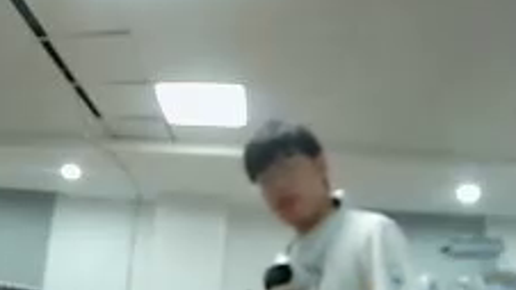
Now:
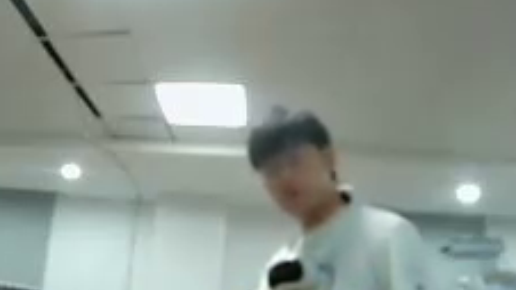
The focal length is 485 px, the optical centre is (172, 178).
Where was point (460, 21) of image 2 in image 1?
[459, 21]
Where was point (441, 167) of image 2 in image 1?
[441, 168]
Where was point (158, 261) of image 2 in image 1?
[158, 261]
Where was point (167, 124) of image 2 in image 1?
[167, 124]
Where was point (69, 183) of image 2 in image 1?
[69, 183]
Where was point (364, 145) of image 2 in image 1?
[363, 145]
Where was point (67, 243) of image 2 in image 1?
[67, 243]
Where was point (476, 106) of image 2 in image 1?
[475, 106]
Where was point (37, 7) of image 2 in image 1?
[37, 8]
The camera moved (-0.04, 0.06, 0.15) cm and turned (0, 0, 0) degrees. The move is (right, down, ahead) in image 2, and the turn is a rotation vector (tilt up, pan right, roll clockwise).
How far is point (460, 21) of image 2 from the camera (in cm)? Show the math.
Same point in image 1: (459, 21)
Lens distortion: too large to triangulate
Estimated depth ≈ 217.9 cm
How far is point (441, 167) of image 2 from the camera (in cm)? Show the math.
Same point in image 1: (441, 168)
Lens distortion: too large to triangulate
Estimated depth ≈ 395.5 cm
